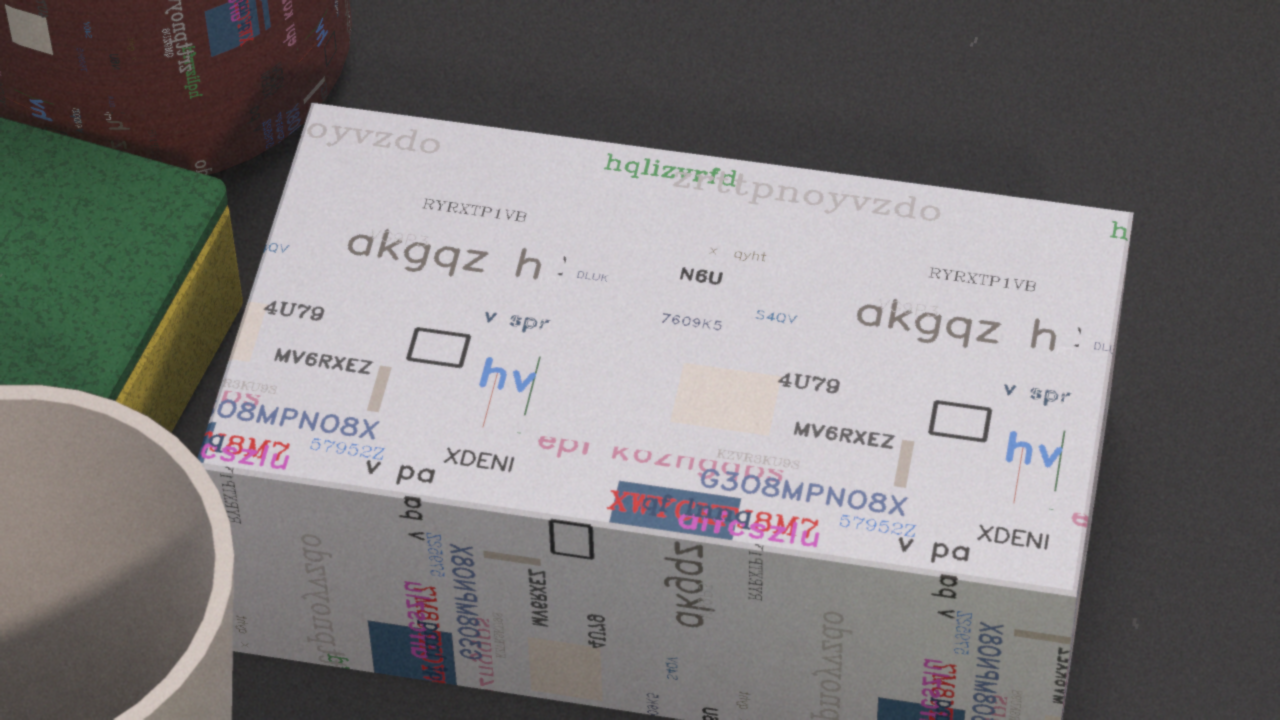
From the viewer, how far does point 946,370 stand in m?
0.74

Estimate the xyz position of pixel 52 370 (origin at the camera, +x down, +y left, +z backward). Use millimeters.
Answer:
(2, 114, -770)

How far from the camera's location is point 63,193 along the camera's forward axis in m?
0.80

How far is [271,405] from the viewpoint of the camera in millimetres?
735

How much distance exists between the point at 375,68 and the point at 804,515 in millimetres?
199

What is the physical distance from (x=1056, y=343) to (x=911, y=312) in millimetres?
28

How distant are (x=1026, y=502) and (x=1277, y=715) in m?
0.08

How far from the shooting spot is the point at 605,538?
0.72 metres

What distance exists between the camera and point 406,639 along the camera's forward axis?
2.493 ft

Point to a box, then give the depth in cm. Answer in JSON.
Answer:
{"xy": [666, 427], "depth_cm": 73.1}

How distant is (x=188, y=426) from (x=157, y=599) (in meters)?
0.11

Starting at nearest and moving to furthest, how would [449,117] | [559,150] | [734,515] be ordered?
[734,515] < [559,150] < [449,117]

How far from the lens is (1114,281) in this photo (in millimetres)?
750

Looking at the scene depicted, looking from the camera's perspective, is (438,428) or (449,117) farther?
(449,117)

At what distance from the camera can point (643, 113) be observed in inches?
33.88

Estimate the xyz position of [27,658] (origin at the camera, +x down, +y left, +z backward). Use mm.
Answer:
(54, 112, -722)

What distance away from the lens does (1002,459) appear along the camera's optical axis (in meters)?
0.72

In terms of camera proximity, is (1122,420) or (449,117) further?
(449,117)
